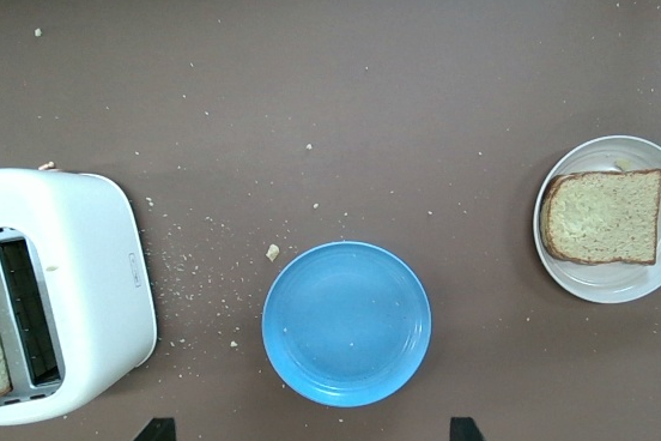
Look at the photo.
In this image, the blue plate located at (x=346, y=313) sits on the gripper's right.
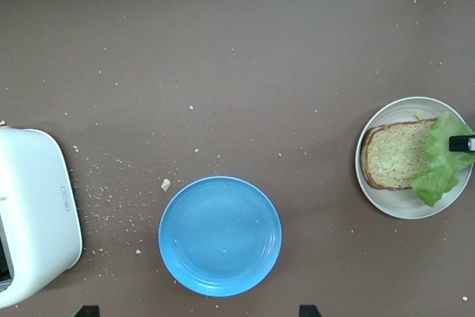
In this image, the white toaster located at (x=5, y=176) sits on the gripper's left.
